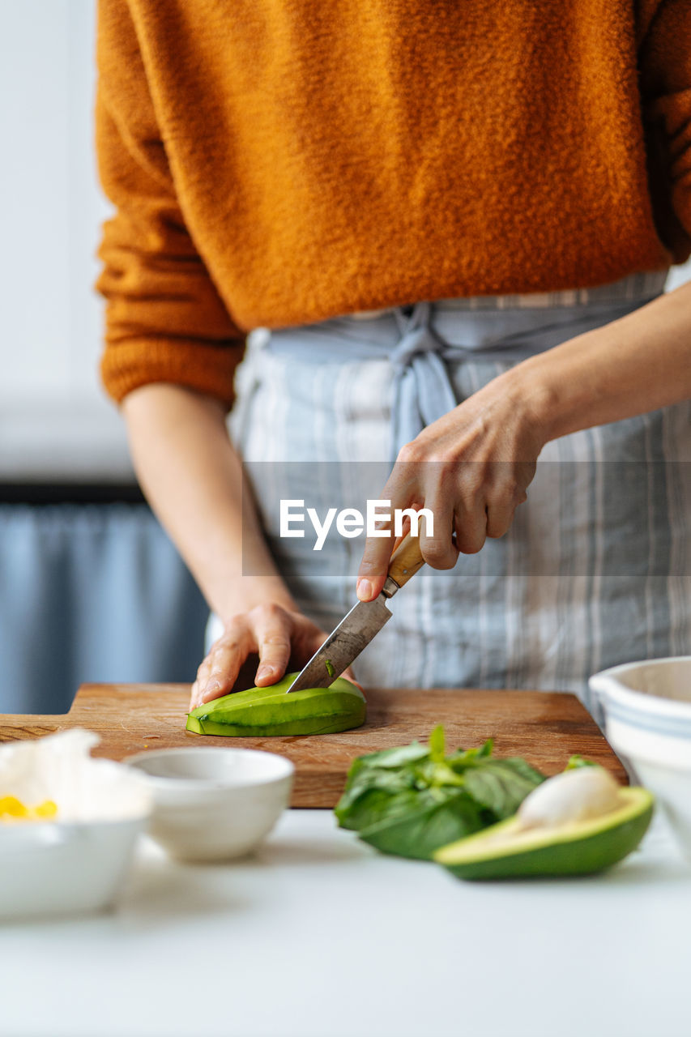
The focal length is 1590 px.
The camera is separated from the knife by 109.6 cm.
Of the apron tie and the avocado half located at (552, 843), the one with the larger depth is the apron tie.
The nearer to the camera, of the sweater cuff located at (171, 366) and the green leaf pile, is the green leaf pile.
